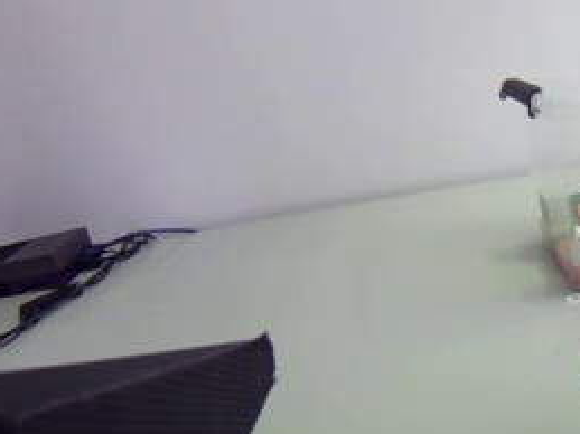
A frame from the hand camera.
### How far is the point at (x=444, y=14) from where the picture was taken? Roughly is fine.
68 cm

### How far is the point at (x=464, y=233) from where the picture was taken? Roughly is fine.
57 cm

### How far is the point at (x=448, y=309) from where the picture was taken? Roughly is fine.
43 cm

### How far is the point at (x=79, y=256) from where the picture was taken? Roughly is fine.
80 cm

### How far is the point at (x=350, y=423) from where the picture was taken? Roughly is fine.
33 cm

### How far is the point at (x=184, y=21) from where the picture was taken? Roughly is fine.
74 cm

